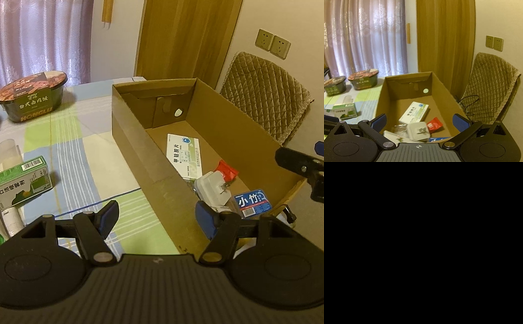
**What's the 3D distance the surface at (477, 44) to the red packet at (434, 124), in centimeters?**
76.9

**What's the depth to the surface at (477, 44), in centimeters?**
77.0

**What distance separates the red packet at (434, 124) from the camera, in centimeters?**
32.4

